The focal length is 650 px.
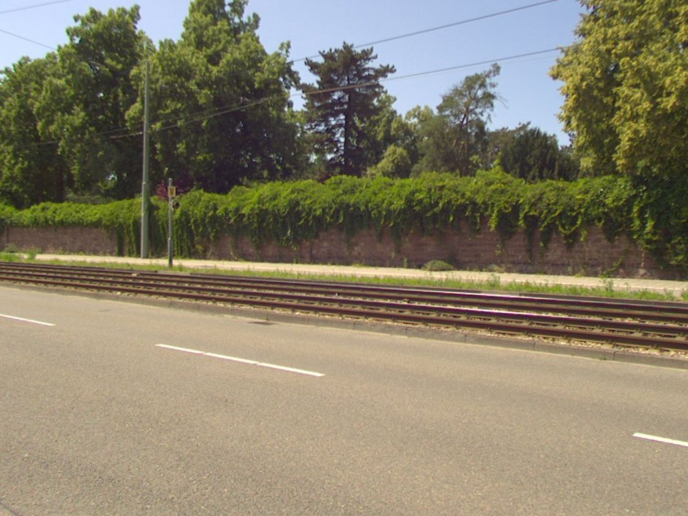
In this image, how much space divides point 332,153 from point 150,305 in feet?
131

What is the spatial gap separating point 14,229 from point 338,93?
25.5 meters

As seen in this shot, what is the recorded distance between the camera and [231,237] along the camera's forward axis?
3055 cm

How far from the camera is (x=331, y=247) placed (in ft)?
88.2

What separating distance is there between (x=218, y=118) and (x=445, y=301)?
22.2m

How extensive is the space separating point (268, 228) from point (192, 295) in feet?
36.6

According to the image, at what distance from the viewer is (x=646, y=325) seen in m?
11.7

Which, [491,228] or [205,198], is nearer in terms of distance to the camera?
[491,228]

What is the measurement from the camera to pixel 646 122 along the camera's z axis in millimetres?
18169

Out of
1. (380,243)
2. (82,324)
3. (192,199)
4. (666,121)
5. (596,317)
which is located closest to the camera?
(82,324)

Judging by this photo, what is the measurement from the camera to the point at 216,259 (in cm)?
3158

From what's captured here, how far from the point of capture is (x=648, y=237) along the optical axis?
18817 millimetres

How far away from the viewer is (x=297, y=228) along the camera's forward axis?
27.5 m

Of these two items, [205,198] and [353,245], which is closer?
[353,245]

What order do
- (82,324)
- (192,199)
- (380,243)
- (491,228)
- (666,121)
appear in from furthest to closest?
(192,199), (380,243), (491,228), (666,121), (82,324)

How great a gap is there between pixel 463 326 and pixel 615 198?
35.6 ft

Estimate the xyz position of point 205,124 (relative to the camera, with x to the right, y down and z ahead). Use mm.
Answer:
(-7250, -6830, 33461)

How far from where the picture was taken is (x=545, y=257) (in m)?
21.1

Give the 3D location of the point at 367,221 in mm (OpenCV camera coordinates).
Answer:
(930, -1403, 25332)

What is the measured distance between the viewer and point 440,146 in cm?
5768

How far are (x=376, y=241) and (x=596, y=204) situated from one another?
27.9ft

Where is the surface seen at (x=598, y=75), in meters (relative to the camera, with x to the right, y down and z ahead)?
(8.10, -5.66, 20.41)

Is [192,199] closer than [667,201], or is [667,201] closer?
[667,201]
